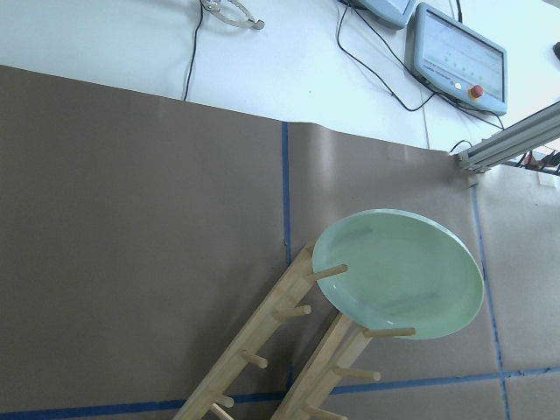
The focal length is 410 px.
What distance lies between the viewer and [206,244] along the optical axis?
1.760 feet

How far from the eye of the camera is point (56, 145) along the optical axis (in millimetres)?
494

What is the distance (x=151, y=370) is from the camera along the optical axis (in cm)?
46.9

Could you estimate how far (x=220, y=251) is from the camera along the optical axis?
1.777ft

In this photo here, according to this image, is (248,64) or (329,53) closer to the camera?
(248,64)

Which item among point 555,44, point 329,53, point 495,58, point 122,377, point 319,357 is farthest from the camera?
point 555,44

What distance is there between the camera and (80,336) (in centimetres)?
45.0

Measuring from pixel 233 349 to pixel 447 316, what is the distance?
251 millimetres

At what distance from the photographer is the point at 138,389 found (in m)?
0.458

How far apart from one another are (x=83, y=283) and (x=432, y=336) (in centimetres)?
40.6

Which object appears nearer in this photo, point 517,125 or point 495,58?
point 517,125

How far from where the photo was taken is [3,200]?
455 millimetres

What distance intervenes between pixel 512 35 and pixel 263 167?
1.001m

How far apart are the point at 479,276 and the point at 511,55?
0.999m

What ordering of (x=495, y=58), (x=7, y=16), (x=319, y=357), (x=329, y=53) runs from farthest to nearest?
(x=495, y=58)
(x=329, y=53)
(x=7, y=16)
(x=319, y=357)

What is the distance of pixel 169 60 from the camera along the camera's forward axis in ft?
2.305

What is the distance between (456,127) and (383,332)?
0.666 m

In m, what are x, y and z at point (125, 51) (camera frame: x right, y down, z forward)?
(-0.256, -0.267, 0.672)

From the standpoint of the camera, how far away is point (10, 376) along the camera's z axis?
41.4 cm

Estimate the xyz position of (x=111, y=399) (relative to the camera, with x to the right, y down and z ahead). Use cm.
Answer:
(-18.5, 20.5, 44.5)

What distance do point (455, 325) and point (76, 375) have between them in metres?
0.416

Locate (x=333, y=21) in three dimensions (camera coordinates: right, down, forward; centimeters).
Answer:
(11.7, -41.9, 89.2)
